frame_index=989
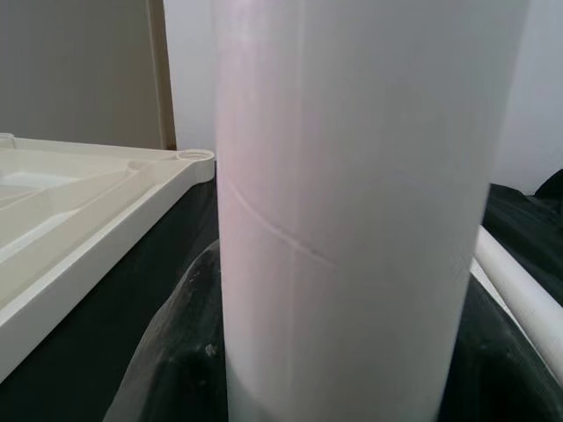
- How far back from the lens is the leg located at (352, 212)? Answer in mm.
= 53
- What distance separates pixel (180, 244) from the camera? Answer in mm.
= 360
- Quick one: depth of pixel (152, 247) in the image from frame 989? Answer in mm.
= 352
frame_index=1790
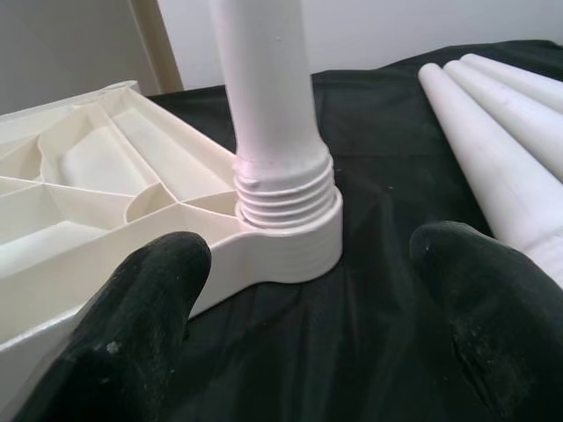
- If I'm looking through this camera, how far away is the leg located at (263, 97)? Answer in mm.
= 145
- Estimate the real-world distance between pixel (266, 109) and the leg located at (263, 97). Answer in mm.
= 5
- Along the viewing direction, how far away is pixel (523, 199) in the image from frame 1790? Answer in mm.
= 161
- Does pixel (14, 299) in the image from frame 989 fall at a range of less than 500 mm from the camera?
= yes
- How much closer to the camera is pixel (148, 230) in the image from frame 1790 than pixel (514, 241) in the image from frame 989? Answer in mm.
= 181
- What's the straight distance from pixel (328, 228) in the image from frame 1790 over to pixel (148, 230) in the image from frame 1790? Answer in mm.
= 99
